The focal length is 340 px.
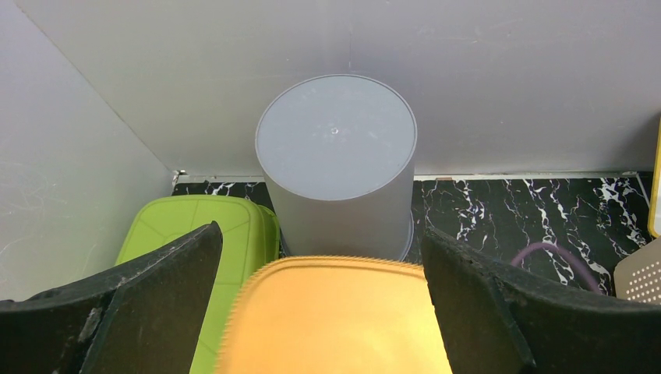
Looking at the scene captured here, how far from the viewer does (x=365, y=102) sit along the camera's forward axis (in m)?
0.419

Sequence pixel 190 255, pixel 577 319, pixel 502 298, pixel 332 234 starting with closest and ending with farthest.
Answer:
1. pixel 577 319
2. pixel 502 298
3. pixel 190 255
4. pixel 332 234

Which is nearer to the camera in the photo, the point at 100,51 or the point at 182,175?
the point at 100,51

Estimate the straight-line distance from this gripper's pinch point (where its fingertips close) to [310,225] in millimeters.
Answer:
265

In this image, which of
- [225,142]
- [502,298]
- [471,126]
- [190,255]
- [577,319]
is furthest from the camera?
[225,142]

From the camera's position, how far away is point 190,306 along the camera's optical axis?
0.116 meters

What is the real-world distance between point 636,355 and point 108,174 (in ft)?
2.179

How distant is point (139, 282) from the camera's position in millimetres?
85

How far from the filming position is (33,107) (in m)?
0.442

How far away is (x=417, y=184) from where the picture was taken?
0.662 meters

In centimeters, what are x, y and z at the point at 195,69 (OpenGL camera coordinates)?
(-19.6, 18.3, -50.8)

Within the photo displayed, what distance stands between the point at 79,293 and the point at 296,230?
379 millimetres

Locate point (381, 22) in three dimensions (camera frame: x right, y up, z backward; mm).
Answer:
(73, 216, -430)

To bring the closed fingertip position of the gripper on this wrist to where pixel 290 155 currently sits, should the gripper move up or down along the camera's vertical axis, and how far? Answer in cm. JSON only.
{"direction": "up", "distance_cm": 5.9}

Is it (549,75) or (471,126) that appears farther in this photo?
(471,126)

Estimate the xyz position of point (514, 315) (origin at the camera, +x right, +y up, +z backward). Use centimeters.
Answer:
(4.3, -2.9, -7.6)

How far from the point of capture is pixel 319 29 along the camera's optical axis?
445 millimetres

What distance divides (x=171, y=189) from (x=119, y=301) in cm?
72.4

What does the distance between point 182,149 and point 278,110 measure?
330mm

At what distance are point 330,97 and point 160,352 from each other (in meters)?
0.377

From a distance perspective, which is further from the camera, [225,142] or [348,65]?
[225,142]

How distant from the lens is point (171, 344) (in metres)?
0.102

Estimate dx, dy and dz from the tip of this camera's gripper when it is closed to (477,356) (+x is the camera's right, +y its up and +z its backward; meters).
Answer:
(0.045, -0.028, 0.055)

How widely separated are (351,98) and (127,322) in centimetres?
38.4

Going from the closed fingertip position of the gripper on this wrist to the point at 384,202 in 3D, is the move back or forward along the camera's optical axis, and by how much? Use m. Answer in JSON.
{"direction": "forward", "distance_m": 0.236}

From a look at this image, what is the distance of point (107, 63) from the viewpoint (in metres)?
0.501

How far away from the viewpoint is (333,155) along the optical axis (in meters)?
0.383
